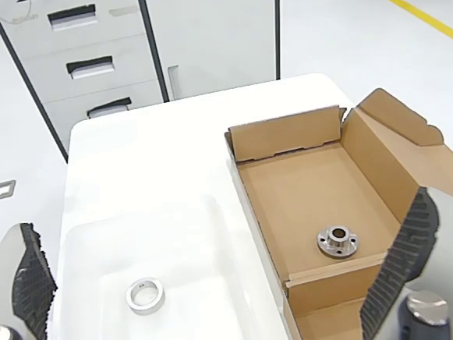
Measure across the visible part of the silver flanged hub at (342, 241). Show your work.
Physical size: about 5.7 cm
Endpoints: (317, 241), (358, 241)
Size in pixels = 358 - 317 = 41 px
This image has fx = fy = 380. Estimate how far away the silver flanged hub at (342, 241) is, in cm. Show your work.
Depth = focal length * physical size / size in pixels = 380 * 5.7 / 41 = 52.8 cm
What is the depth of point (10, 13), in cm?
92.1
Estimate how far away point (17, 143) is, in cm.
203.0
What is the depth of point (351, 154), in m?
0.660
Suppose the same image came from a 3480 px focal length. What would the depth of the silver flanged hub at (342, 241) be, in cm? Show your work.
Depth = focal length * physical size / size in pixels = 3480 * 5.7 / 41 = 483.8 cm
